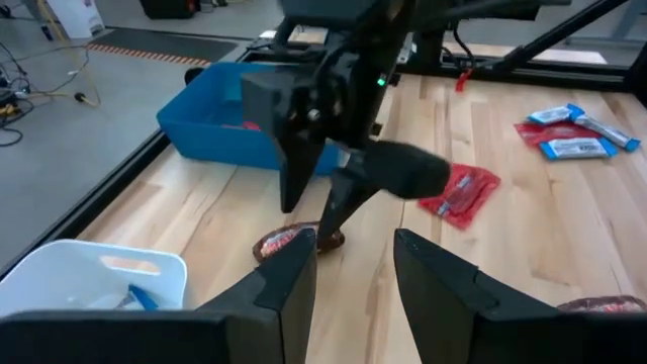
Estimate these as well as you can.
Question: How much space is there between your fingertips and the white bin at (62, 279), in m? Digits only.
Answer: 0.301

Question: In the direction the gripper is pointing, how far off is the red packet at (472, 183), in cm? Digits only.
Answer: 29.6

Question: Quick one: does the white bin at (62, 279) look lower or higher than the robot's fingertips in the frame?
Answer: lower

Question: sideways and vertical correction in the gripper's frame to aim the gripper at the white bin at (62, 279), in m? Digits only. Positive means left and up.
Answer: 0.240, -0.117

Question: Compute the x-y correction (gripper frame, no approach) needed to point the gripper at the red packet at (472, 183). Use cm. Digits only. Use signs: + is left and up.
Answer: -17.5, -8.5

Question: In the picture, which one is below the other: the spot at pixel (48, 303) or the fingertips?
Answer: the spot at pixel (48, 303)

